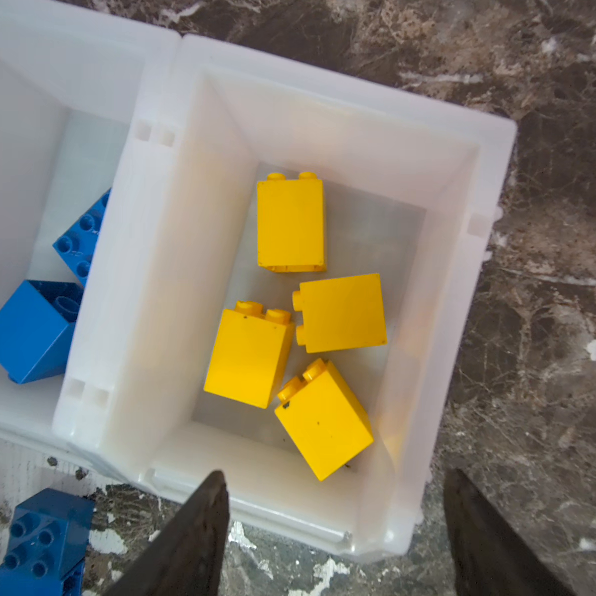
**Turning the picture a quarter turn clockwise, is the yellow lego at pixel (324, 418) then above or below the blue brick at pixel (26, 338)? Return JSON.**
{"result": "below"}

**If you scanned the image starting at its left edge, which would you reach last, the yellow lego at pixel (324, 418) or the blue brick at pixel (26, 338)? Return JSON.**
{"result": "the yellow lego"}

